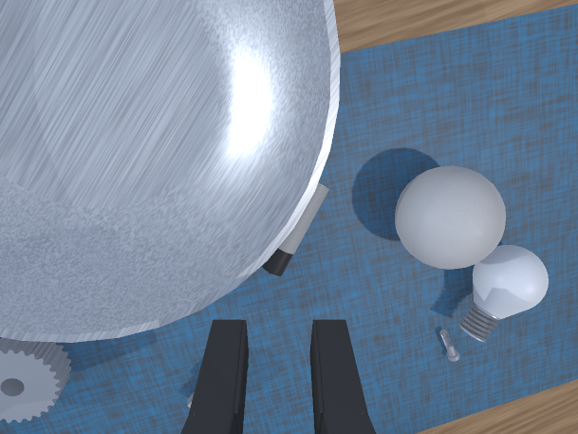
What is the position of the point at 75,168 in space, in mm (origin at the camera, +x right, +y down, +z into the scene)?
(-81, -18, 148)

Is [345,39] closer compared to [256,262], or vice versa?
[256,262]

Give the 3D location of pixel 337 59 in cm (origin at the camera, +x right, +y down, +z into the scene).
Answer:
(1.5, -4.9, 12.1)

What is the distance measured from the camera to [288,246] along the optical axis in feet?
0.542

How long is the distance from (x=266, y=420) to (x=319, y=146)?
0.149 metres

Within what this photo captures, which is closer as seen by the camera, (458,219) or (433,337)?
(458,219)

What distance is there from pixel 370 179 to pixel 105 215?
111 millimetres

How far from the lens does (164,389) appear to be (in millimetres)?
186

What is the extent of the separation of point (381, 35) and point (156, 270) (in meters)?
0.128

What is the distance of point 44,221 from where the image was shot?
147 millimetres

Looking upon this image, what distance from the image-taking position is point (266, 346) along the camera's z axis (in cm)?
18.9

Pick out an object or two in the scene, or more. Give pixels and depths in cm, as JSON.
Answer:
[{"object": "battery", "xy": [295, 236], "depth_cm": 16.4}, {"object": "bolt", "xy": [449, 346], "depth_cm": 20.3}, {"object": "bulb", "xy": [504, 288], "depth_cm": 17.1}, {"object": "bowl", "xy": [148, 149], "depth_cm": 15.1}, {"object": "gear", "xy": [33, 370], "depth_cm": 15.8}, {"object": "ball", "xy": [450, 217], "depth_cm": 14.2}]

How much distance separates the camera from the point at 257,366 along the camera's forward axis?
191mm

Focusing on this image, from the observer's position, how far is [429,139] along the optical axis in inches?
6.84

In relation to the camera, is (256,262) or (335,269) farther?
(335,269)

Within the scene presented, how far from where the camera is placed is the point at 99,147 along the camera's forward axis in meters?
0.148

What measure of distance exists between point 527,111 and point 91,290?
19.9cm

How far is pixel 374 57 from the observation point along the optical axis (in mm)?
160
